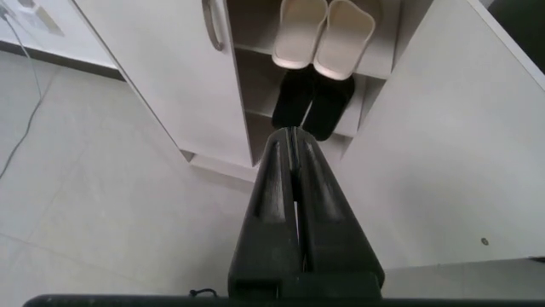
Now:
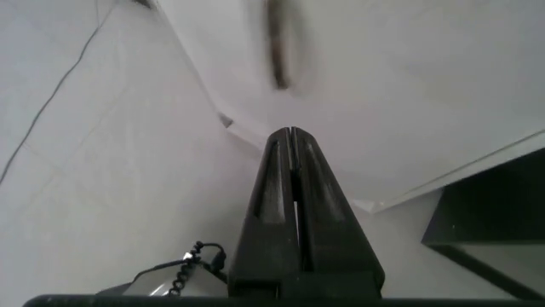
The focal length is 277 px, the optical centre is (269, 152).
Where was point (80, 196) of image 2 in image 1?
[55, 261]
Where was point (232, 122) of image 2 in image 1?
[194, 154]
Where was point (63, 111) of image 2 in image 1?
[18, 183]
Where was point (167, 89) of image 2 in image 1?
[124, 142]
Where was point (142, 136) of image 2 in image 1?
[109, 188]
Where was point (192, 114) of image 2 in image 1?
[153, 158]
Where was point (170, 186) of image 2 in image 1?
[147, 226]
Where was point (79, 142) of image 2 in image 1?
[44, 209]
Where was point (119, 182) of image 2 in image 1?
[95, 235]
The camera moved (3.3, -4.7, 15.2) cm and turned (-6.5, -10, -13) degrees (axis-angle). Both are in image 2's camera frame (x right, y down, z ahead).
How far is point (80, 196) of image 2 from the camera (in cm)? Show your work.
Same point in image 1: (55, 261)
Lens distortion: small
With the camera's turn undone = (55, 261) rotated by (6.5, 10, 13) degrees = (115, 178)
Parallax in x = 115 - 80 = 35 px
Pixels from centre = 115 - 269 = -154 px
Depth = (focal length × move right - pixels from centre × move ahead) / parallax = (277 × 3.3 - (-154) × 15.2) / 35 = (914.1 - (-2340.8)) / 35 = 3254.9 / 35 = 93.0 cm
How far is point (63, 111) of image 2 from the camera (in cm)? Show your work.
Same point in image 1: (18, 183)
Lens distortion: small
With the camera's turn undone = (18, 183) rotated by (6.5, 10, 13) degrees = (96, 105)
Parallax in x = 96 - 63 = 33 px
Pixels from centre = 96 - 269 = -173 px
Depth = (focal length × move right - pixels from centre × move ahead) / parallax = (277 × 3.3 - (-173) × 15.2) / 33 = (914.1 - (-2629.6)) / 33 = 3543.7 / 33 = 107.4 cm
